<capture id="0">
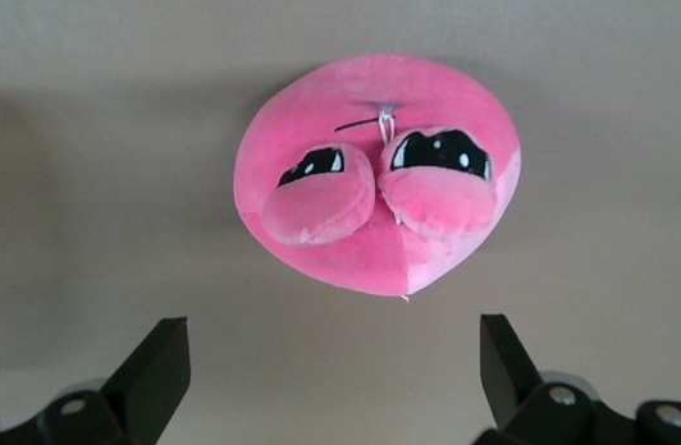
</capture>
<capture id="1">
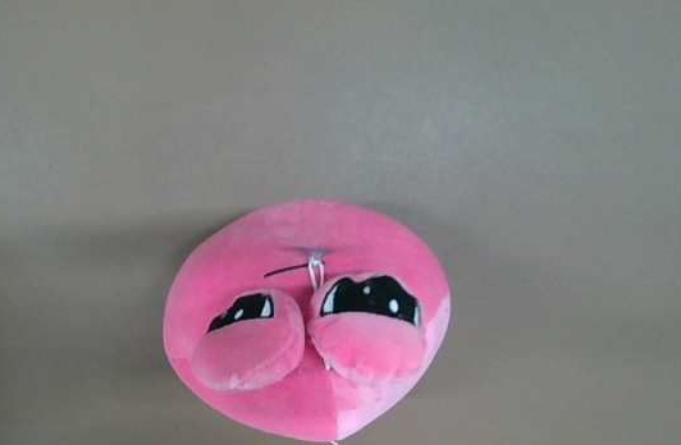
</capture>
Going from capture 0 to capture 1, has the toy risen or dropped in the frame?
Dropped

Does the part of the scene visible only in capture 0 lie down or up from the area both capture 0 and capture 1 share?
Down

